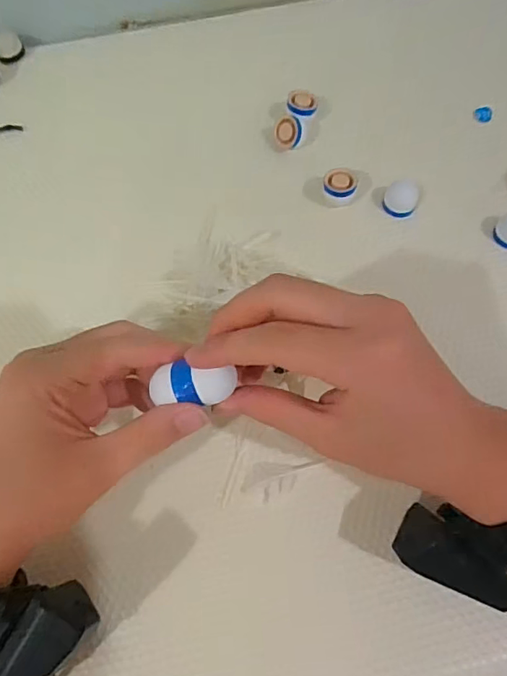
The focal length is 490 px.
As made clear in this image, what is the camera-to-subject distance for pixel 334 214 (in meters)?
0.406

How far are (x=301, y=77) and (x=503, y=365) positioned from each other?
318mm

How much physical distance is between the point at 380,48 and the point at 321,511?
42.7 cm

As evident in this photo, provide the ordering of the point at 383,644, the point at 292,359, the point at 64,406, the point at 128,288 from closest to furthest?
the point at 292,359 < the point at 64,406 < the point at 383,644 < the point at 128,288

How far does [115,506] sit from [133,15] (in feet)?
1.570

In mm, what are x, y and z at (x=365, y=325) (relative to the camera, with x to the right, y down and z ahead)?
(47, -5, 208)

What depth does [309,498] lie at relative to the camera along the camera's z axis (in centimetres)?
32.4

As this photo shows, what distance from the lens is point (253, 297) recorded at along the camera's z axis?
0.753 ft

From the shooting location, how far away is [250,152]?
466 millimetres

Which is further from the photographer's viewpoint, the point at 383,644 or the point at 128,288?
the point at 128,288

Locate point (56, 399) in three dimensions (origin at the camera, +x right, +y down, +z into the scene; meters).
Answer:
(-0.096, 0.030, 0.242)

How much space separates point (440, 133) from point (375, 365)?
0.324 m

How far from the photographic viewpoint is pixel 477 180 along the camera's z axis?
42.4 centimetres

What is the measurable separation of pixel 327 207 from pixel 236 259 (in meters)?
0.094

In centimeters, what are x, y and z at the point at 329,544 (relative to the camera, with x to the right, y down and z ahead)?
(4.8, 13.1, 31.4)

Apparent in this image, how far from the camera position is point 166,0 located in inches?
19.79

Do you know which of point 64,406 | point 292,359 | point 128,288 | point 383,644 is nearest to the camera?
point 292,359

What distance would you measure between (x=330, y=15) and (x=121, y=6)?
212 millimetres

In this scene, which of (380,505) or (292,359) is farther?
(380,505)

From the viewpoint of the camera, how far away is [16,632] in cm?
24.1

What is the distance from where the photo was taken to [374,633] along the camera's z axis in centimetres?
29.4

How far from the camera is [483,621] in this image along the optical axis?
292mm

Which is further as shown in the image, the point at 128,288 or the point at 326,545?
the point at 128,288
